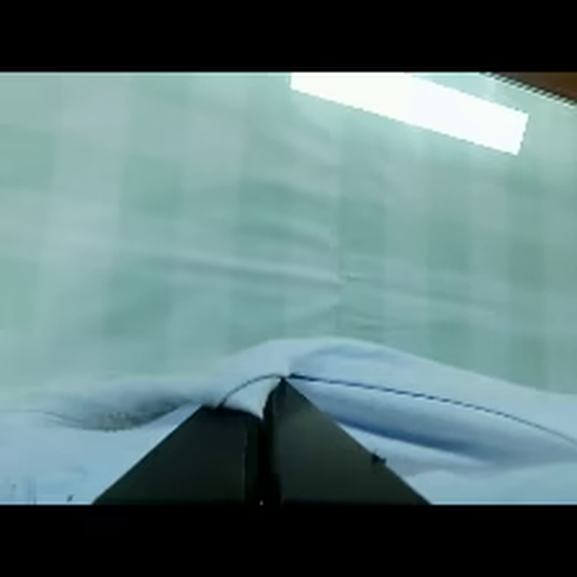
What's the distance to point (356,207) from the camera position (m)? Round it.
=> That's 0.45 m.
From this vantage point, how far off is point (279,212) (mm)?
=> It's 427 mm away.
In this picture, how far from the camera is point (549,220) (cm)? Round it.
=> Estimated at 53 cm.
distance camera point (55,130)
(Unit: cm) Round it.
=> I'd say 38 cm.
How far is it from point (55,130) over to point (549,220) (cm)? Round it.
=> Roughly 40 cm in a straight line.
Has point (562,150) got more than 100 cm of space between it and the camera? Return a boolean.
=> False
